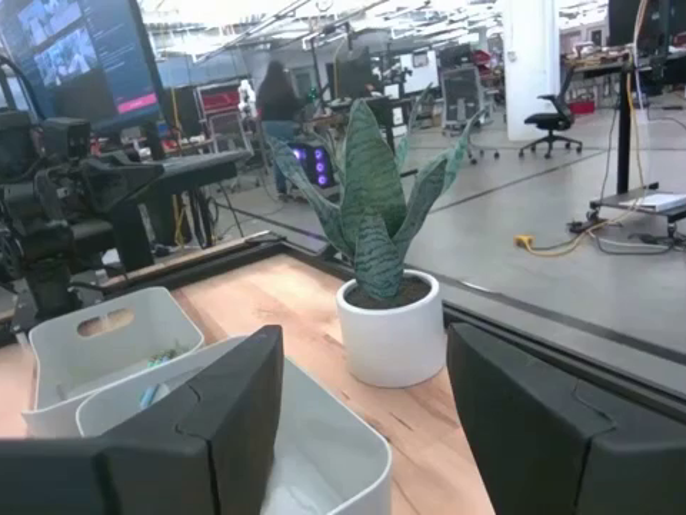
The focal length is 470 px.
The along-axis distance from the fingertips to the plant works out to 26 cm.
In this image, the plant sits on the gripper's right.
